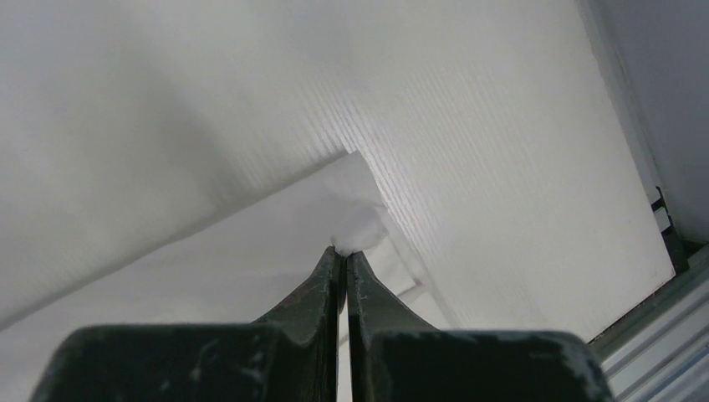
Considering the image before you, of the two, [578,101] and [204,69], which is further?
[578,101]

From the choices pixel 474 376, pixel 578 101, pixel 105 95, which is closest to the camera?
pixel 474 376

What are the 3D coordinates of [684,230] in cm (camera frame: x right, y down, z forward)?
(29.5, 2.4, 32.0)

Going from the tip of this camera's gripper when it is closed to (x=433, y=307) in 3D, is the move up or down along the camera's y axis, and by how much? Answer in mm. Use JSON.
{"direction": "down", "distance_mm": 54}

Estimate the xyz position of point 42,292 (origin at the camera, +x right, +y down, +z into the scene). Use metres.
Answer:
(-0.174, 0.049, 0.198)

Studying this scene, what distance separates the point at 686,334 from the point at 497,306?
19.9 cm

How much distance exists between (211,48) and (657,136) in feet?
1.103

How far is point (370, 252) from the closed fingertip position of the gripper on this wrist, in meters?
0.091

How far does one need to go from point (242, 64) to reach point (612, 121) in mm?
262

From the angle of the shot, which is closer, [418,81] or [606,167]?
[418,81]

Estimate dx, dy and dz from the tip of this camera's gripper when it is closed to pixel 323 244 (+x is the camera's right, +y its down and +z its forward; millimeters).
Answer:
(-15, 6, 79)

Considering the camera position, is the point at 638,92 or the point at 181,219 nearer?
the point at 181,219

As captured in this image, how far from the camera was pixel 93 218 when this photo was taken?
0.198 metres

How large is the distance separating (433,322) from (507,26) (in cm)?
20.7

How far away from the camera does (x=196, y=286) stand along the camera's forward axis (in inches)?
8.47

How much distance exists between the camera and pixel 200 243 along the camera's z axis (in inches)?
8.38

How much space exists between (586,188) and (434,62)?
0.152 m

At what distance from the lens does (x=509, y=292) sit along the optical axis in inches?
10.58

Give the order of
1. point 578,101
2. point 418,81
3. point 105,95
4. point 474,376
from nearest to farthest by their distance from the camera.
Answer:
point 474,376 → point 105,95 → point 418,81 → point 578,101

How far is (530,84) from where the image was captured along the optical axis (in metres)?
0.245

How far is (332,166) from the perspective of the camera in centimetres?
22.3

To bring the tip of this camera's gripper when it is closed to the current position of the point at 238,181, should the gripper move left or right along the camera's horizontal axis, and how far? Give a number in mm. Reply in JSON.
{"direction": "left", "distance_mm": 64}

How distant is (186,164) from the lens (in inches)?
8.05

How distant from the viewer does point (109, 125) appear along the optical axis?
193 millimetres

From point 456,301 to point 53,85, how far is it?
0.901ft

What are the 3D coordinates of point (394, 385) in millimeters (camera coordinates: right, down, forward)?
(3, 15, 30)

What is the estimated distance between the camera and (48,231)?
0.194m
